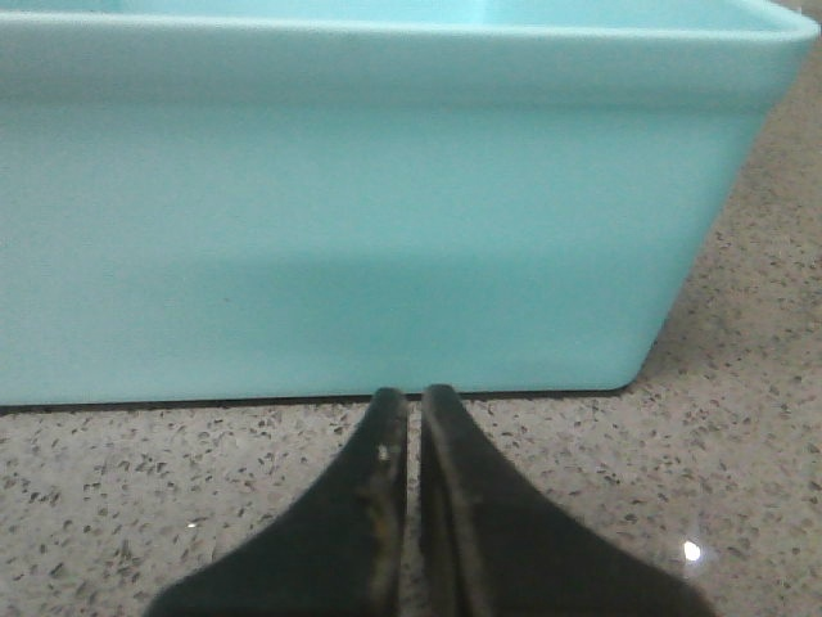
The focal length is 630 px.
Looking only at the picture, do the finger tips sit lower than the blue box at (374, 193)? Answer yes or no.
Yes
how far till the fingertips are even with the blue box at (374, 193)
Approx. 3.5 centimeters
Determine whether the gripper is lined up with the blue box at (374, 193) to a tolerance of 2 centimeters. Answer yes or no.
No
